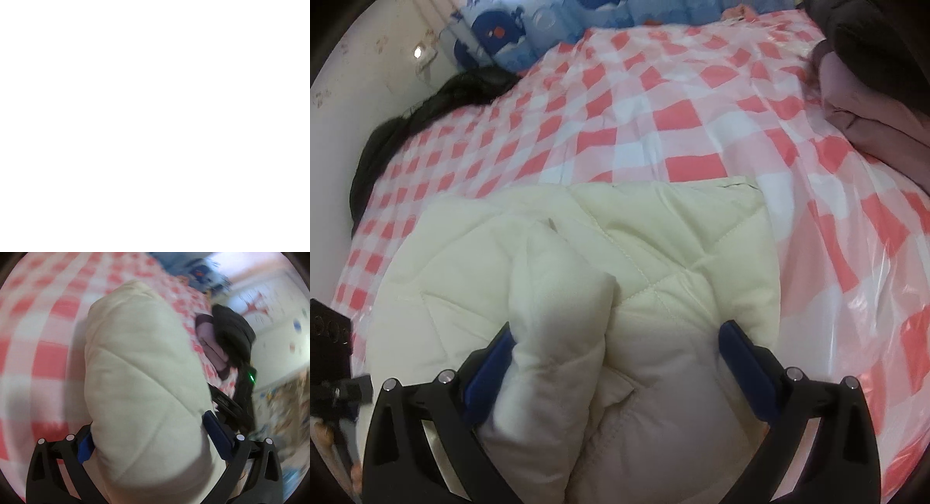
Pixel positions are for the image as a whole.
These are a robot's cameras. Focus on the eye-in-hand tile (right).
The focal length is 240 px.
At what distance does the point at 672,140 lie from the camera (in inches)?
9.48

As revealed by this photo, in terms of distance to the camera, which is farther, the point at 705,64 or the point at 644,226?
the point at 705,64

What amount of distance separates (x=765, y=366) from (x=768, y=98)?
349 millimetres

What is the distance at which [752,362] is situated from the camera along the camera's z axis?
0.239 feet

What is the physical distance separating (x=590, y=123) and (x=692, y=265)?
29.5 cm

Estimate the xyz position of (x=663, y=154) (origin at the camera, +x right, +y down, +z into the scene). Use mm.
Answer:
(46, -109, 232)

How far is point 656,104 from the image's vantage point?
11.37 inches

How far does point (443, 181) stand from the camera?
0.477 meters

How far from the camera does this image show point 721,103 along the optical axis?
250 mm

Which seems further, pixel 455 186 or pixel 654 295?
pixel 455 186

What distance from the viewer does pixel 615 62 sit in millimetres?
427

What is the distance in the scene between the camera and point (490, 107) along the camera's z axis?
565 millimetres

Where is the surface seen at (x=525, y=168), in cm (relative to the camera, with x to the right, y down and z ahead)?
(-14.6, -14.1, 33.3)

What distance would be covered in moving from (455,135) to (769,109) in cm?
79.6

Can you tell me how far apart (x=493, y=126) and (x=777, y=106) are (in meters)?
0.634

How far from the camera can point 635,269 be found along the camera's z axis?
13.8 cm

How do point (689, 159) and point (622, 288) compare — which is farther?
point (689, 159)
